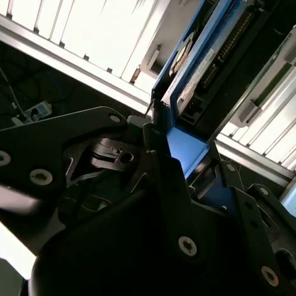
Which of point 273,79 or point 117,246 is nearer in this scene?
point 117,246

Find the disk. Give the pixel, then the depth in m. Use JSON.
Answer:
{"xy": [201, 58], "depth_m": 0.131}

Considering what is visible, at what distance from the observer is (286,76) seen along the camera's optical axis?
1.184 ft

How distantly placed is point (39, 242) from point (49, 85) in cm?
132.5

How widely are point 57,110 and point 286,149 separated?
1.165 meters

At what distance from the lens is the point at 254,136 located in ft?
1.411

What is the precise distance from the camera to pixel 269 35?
10.6 centimetres

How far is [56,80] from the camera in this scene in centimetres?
124.0

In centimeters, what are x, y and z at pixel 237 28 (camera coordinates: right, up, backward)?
(4.1, 5.5, -10.9)

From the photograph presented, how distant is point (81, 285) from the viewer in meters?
0.053

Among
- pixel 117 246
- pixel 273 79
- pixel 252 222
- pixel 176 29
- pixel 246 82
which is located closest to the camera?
pixel 117 246

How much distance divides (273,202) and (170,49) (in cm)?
30.1

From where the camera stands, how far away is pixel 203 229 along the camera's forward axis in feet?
0.267

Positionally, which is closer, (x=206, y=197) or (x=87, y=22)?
(x=206, y=197)

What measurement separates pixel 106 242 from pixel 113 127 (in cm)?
5.2

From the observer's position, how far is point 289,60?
1.113 feet

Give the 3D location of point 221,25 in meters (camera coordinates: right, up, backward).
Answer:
(0.038, 0.063, -0.122)

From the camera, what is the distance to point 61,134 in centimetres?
8.7
